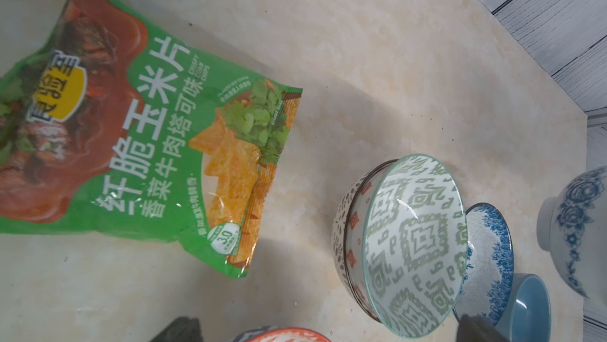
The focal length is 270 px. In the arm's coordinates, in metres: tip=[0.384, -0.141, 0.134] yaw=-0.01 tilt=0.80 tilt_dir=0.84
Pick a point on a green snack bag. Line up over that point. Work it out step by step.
Green snack bag: at (122, 147)
Where the gripper would land: (235, 265)
Offset right in the image ≈ -0.061 m
Offset up in the image ≈ 0.062 m
Image right, in the arm's axes = (cos(yaw), sin(yaw)) = (cos(-0.01), sin(-0.01)) = (1.000, -0.010)
Image up, in the arm's axes = (-sin(yaw), cos(yaw)) = (0.010, 1.000)
Move = offset right * image right + offset up * image up = -0.061 * (1.000, -0.010) + 0.062 * (0.010, 1.000) = (-0.060, 0.063) m
New position = tip + move = (0.384, -0.141) + (-0.060, 0.063) = (0.324, -0.078) m
Distance to move = sqrt((-0.060)^2 + 0.063^2) = 0.087 m
Lined up before the move (within 0.02 m)? 0.087 >= 0.02, so no
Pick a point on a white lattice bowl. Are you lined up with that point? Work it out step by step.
White lattice bowl: at (342, 232)
Where the gripper would land: (235, 265)
Offset right in the image ≈ 0.062 m
Offset up in the image ≈ 0.018 m
Image right, in the arm's axes = (cos(yaw), sin(yaw)) = (cos(-0.01), sin(-0.01)) = (1.000, -0.010)
Image up, in the arm's axes = (-sin(yaw), cos(yaw)) = (0.010, 1.000)
Move = offset right * image right + offset up * image up = 0.062 * (1.000, -0.010) + 0.018 * (0.010, 1.000) = (0.062, 0.017) m
New position = tip + move = (0.384, -0.141) + (0.062, 0.017) = (0.446, -0.124) m
Distance to move = sqrt(0.062^2 + 0.017^2) = 0.064 m
Lined up (within 0.02 m)? 0.064 >= 0.02, so no
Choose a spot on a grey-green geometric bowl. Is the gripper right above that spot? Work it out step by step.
Grey-green geometric bowl: at (411, 244)
Where the gripper would land: (235, 265)
Offset right in the image ≈ 0.152 m
Offset up in the image ≈ 0.001 m
Image right, in the arm's axes = (cos(yaw), sin(yaw)) = (cos(-0.01), sin(-0.01)) = (1.000, -0.010)
Image up, in the arm's axes = (-sin(yaw), cos(yaw)) = (0.010, 1.000)
Move = offset right * image right + offset up * image up = 0.152 * (1.000, -0.010) + 0.001 * (0.010, 1.000) = (0.152, -0.001) m
New position = tip + move = (0.384, -0.141) + (0.152, -0.001) = (0.536, -0.142) m
Distance to move = sqrt(0.152^2 + (-0.001)^2) = 0.152 m
Lined up (within 0.02 m)? 0.152 >= 0.02, so no
